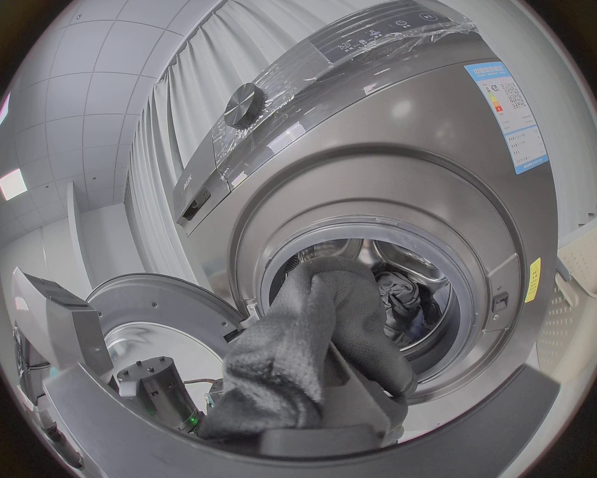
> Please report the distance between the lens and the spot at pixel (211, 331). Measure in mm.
Close to 246 millimeters.
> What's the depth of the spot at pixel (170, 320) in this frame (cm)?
I'd say 22.0 centimeters.
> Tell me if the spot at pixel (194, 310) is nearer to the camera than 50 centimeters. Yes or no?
yes
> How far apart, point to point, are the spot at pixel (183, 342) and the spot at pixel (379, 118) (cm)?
They're about 41.8 centimeters apart.
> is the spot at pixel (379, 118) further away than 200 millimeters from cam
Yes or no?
no
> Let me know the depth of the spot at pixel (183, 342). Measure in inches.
Depth: 8.6 inches.
